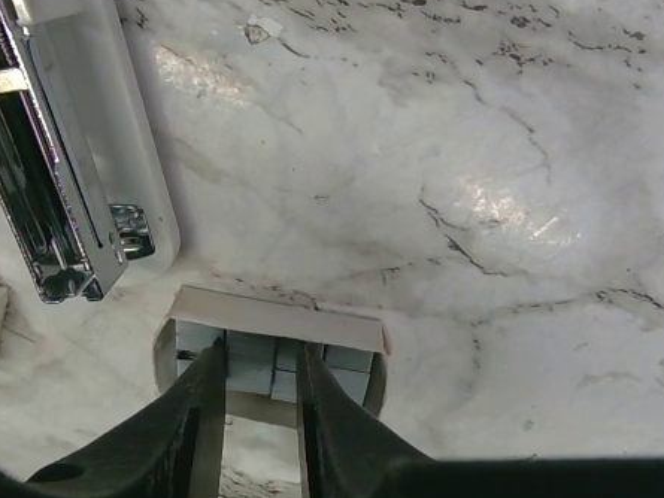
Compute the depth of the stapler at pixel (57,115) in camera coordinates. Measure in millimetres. about 105 millimetres
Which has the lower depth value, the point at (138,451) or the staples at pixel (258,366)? the point at (138,451)
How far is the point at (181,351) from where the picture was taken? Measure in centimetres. about 14.9 centimetres
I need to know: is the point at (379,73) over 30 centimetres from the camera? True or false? false
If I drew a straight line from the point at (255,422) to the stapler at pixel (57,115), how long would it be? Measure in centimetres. about 10.8 centimetres
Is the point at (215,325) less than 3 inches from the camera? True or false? false
